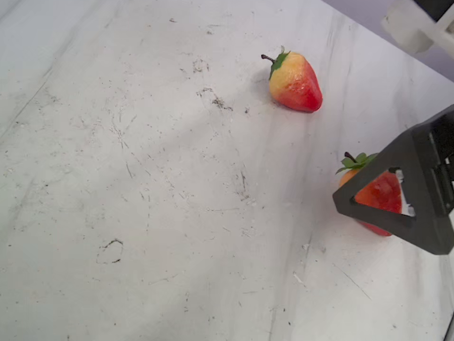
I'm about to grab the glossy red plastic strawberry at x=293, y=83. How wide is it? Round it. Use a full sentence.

Width-wise, the glossy red plastic strawberry at x=293, y=83 comes in at 6 cm.

